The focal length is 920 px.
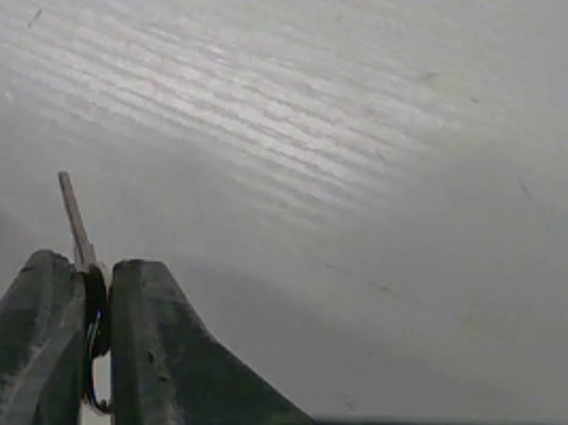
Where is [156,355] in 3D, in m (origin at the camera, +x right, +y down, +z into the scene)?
(-0.014, 0.016, 0.100)

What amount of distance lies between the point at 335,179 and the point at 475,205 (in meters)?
0.03

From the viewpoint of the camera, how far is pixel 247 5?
0.20 meters

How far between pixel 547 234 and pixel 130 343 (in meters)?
0.11

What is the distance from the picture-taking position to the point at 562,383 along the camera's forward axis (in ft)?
0.63

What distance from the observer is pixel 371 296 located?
19.5cm

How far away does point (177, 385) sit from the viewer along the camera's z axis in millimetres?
92

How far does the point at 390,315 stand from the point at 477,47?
57 millimetres

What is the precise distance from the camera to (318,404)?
7.71 inches

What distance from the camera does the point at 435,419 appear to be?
200 mm

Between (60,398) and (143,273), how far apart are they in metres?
0.03

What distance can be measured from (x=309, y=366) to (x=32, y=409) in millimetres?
117

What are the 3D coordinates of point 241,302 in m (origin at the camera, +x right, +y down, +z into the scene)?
(-0.010, 0.019, 0.198)

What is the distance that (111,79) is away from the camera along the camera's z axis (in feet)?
0.66

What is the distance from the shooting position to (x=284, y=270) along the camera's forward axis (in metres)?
0.20

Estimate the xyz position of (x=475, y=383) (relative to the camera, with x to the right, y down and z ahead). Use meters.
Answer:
(0.037, 0.034, 0.193)

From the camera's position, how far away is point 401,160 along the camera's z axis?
0.19m

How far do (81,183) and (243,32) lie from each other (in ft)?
0.16
